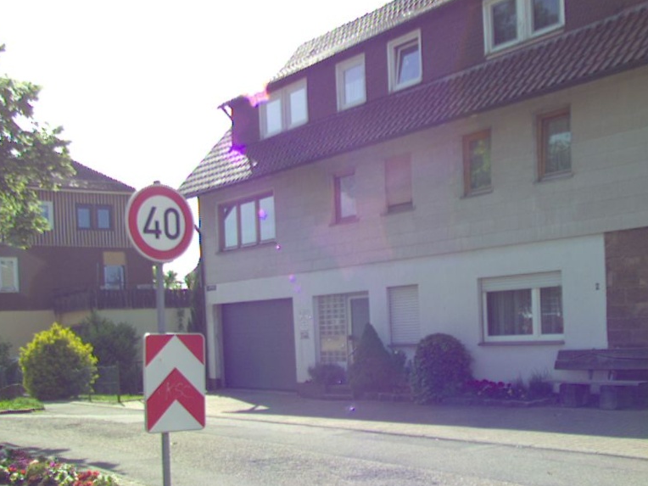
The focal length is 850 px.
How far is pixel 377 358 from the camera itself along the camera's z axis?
1829 cm

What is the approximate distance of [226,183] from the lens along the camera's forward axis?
75.5 ft

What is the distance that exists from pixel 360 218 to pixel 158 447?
8305 mm

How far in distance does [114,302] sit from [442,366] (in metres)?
29.4

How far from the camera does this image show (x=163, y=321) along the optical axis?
44.3m

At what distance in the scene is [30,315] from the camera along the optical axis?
44998 millimetres

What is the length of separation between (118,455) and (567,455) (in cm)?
617

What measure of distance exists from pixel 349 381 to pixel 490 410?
4146mm

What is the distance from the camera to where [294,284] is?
70.2 feet

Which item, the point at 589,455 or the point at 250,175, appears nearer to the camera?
the point at 589,455

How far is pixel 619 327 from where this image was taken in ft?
46.9

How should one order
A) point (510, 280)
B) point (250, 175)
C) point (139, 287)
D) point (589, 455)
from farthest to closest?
point (139, 287)
point (250, 175)
point (510, 280)
point (589, 455)

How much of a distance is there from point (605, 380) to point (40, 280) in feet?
121

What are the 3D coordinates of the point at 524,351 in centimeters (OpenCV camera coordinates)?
(377, 198, 1579)

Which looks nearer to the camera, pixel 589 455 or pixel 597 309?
pixel 589 455

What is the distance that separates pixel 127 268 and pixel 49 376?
21717 millimetres

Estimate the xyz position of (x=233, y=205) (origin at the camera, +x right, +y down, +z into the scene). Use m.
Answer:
(-2.51, -0.97, 23.75)

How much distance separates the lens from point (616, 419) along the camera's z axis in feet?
41.8

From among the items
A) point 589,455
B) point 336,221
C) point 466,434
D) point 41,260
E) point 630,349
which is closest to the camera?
point 589,455

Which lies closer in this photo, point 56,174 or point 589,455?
point 589,455

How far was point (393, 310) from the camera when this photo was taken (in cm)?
1865

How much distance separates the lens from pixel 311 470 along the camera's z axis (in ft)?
31.6

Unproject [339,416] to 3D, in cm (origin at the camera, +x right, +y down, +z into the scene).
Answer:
(30, 326, 1606)
